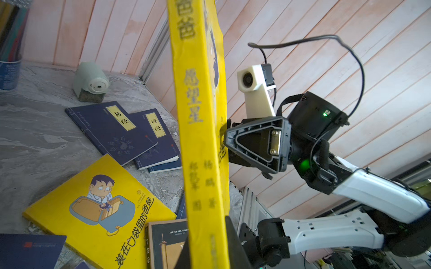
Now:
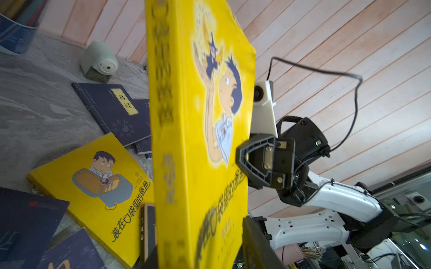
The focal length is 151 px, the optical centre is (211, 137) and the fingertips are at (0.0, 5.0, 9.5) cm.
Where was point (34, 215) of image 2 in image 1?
[30, 257]
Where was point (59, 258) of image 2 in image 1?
out of view
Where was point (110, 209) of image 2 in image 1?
[112, 235]
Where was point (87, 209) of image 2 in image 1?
[87, 239]
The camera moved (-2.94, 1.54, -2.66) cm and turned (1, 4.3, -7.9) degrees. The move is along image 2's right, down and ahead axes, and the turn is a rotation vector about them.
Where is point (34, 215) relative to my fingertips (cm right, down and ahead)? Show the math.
Match in image 1: (30, 257)
Lens distortion: small
Without the rotation = (30, 257) rotated by (-1, -4.3, 7.9) degrees = (-21, 244)
Disparity in x = -21 - 34 = -55 px
Pixels from centre = -21 - 211 = -232 px
Depth = (focal length * move right - pixels from centre * move ahead) / disparity = (151 * (-2.94) - (-232) * (-2.66)) / (-55) = (-443.94 - 617.12) / (-55) = -1061.06 / (-55) = 19.3 cm
Right of the camera: about -22.8 cm
Down from the camera: about 9.4 cm
Offset = (right, down, depth) - fingertips = (-22.8, 9.4, 19.3) - (0.0, 5.0, 9.5) = (-22.8, 4.4, 9.8) cm
Between the fingers? no
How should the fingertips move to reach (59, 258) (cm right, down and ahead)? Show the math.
Match in image 1: out of view, so can't triangulate
Estimated depth: about 19.4 cm
Right of the camera: about -19.7 cm
Down from the camera: about 14.6 cm
Offset = (right, down, depth) - fingertips = (-19.7, 14.6, 19.4) - (0.0, 5.0, 9.5) = (-19.7, 9.6, 9.9) cm
Between the fingers? no
